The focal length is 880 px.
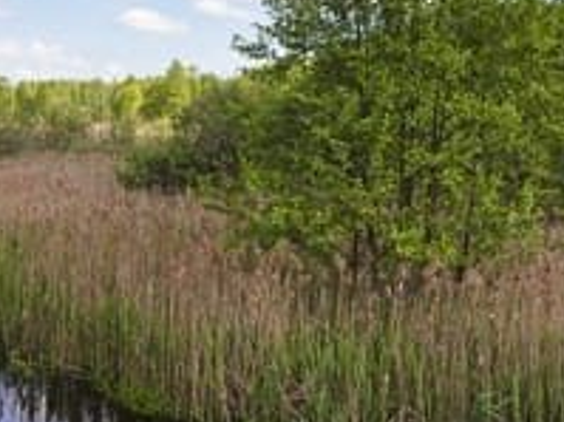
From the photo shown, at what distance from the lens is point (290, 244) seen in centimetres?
942

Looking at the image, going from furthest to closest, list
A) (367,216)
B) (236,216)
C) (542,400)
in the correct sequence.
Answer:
(236,216) → (367,216) → (542,400)

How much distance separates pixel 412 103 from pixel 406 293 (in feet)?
6.22

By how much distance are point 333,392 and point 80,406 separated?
294 cm

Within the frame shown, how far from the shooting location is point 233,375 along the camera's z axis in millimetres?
8235

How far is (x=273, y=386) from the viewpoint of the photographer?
26.3 feet

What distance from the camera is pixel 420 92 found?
28.0ft

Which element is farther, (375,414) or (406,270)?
(406,270)

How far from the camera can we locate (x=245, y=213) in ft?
31.1

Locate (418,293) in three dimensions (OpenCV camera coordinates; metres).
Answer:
(1.34, 0.78, 8.84)

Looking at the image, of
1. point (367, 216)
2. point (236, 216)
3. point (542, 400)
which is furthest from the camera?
point (236, 216)

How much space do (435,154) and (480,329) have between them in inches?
75.0

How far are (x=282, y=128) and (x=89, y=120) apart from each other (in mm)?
35313

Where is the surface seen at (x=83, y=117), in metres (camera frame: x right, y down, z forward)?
(-9.56, -4.57, 41.78)

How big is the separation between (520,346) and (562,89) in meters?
3.13

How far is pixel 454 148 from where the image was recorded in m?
8.67

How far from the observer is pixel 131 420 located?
349 inches

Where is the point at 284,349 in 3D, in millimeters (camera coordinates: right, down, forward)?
(21, 1223, 8100)

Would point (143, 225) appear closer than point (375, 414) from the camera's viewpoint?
No

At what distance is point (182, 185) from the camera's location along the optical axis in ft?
67.7

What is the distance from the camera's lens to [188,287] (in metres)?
9.21

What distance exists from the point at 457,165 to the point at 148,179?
13395mm

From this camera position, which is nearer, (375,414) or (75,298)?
(375,414)
